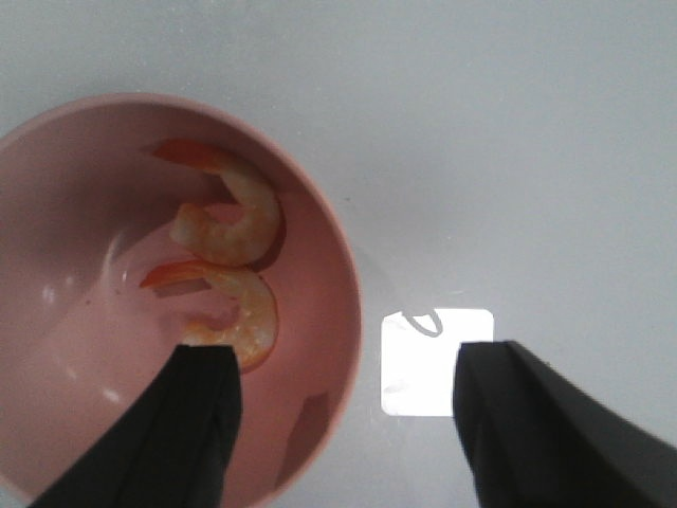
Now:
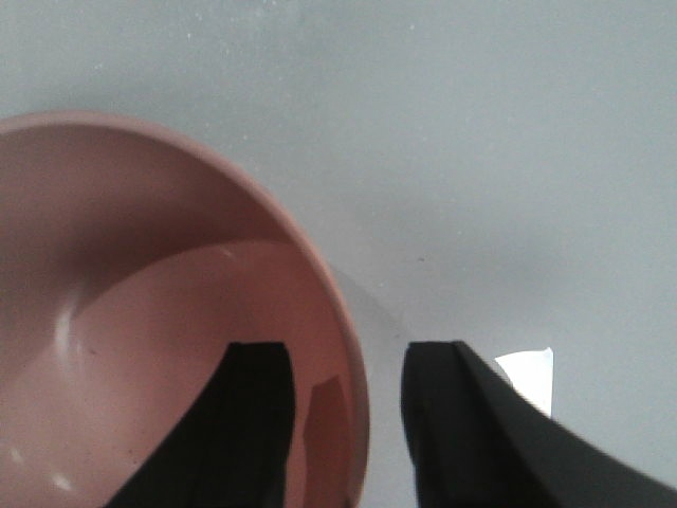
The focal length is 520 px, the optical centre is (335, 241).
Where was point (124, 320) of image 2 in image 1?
[102, 241]
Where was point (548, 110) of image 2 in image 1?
[445, 63]
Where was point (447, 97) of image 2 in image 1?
[366, 53]
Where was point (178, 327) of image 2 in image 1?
[149, 246]
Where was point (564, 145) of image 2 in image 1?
[458, 91]
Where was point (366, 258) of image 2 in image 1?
hidden
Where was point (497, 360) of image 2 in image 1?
[409, 264]
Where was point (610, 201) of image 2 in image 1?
[493, 136]
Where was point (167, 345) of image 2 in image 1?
[141, 261]
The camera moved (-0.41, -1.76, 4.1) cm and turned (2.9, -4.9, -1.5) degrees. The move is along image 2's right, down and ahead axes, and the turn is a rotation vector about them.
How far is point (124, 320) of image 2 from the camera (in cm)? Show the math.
Same point in image 1: (102, 241)
Lens distortion: small
Corrected for the turn = (102, 241) rotated by (-2.9, 4.9, 1.5) degrees = (153, 262)
Parallax in y = 262 - 320 = -58 px
Pixels from centre = 262 - 241 = 21 px
Depth = (focal length * move down - pixels from centre * move ahead) / parallax = (520 * (-1.76) - 21 * 4.1) / (-58) = (-915.2 - 86.1) / (-58) = -1001.3 / (-58) = 17.3 cm
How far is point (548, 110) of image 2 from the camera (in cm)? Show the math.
Same point in image 1: (445, 63)
Lens distortion: small
Corrected for the turn = (445, 63) rotated by (-2.9, 4.9, 1.5) degrees = (495, 92)
Parallax in x = 495 - 548 = -53 px
Pixels from centre = 495 - 335 = 160 px
Depth = (focal length * move right - pixels from centre * move ahead) / parallax = (520 * (-0.41) - 160 * 4.1) / (-53) = (-213.2 - 656) / (-53) = -869.2 / (-53) = 16.4 cm
